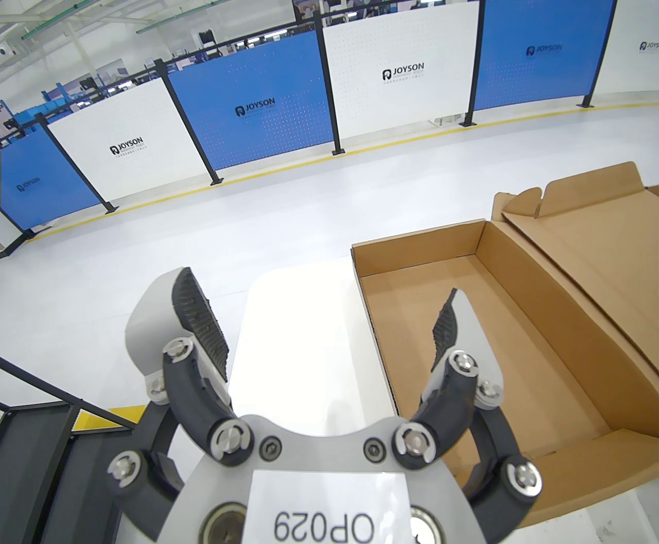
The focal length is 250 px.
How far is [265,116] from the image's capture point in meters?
2.419

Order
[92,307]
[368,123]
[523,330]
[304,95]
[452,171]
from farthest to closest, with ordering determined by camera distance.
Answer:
[368,123] > [304,95] > [452,171] > [92,307] > [523,330]

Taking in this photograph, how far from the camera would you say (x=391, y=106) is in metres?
2.587

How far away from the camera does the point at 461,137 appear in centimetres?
249.3

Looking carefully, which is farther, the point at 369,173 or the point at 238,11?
the point at 238,11

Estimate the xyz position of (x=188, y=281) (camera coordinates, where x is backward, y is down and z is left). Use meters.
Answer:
(-0.106, 0.003, 0.056)

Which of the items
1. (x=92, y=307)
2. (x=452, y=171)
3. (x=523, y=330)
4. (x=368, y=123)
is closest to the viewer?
(x=523, y=330)

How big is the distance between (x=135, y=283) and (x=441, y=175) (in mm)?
2568

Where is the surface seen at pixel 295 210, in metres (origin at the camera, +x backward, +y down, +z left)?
(-2.058, -0.526, 0.178)

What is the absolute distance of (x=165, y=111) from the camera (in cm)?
221.8

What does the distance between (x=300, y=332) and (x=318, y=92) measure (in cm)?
273.2

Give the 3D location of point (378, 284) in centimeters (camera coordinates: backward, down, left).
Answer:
(-39.2, 1.8, -9.8)

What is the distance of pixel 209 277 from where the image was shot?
1673mm

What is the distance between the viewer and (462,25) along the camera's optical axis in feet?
7.047

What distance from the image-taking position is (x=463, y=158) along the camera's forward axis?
2.194m

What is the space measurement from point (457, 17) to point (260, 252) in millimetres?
2873

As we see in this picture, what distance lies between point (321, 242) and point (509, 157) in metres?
1.907

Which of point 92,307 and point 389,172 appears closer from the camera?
point 92,307

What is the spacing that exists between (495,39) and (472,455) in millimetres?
3617

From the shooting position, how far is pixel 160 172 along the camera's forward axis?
8.474 feet

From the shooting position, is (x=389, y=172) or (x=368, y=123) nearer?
(x=389, y=172)

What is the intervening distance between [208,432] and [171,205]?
301.7cm

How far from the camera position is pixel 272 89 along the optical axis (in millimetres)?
2273
